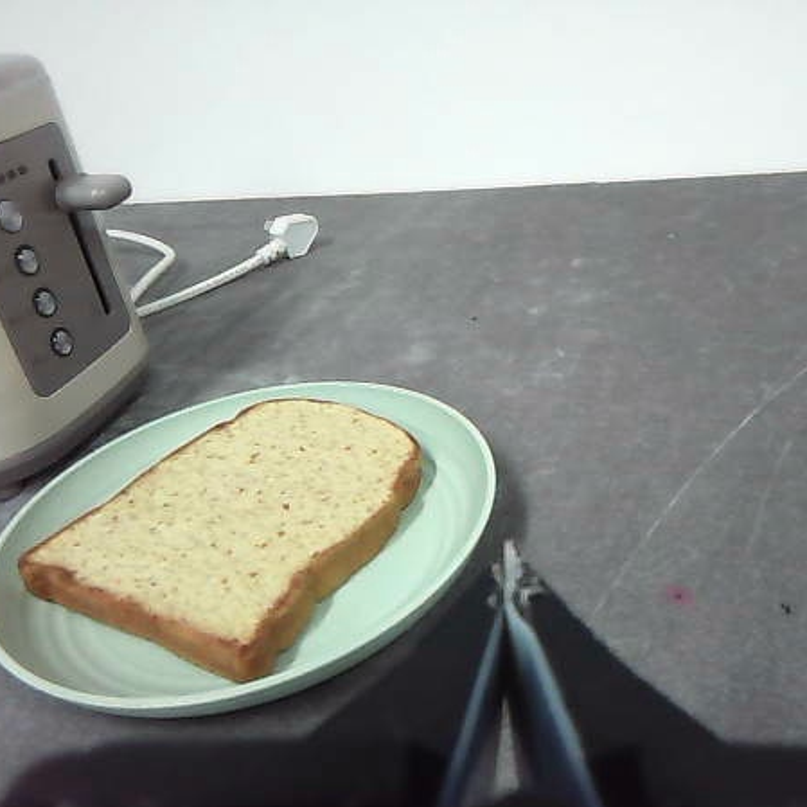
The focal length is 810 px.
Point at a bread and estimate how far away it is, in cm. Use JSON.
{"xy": [212, 556], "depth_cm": 30.9}
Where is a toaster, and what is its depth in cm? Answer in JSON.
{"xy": [33, 342], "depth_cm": 37.8}
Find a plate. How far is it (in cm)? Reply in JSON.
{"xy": [65, 655], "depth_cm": 29.4}
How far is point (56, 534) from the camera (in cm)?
32.3
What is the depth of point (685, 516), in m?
0.331
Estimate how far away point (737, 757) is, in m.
0.057
